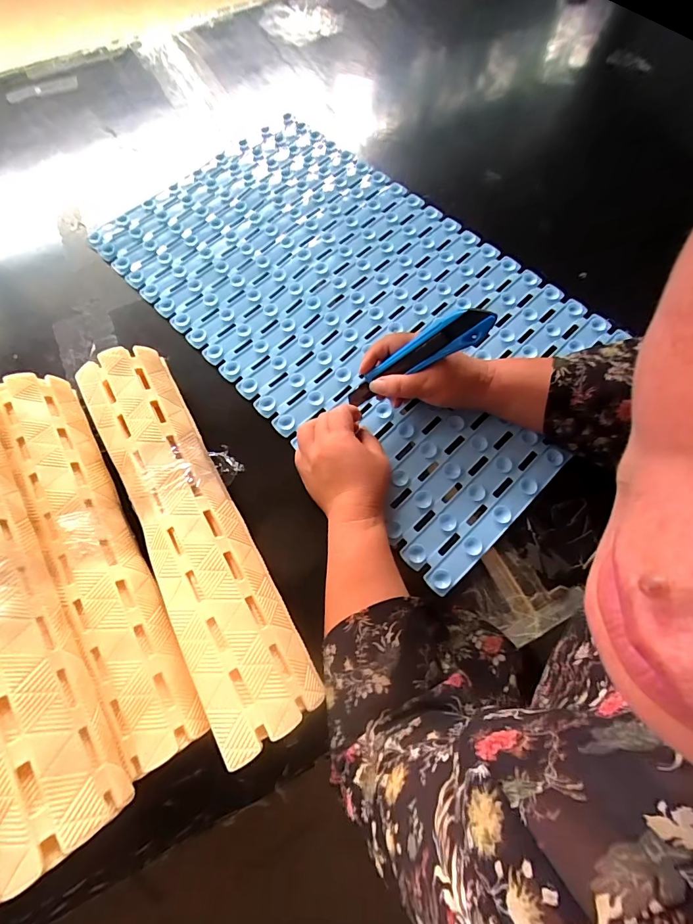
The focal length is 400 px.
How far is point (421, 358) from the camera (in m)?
0.41
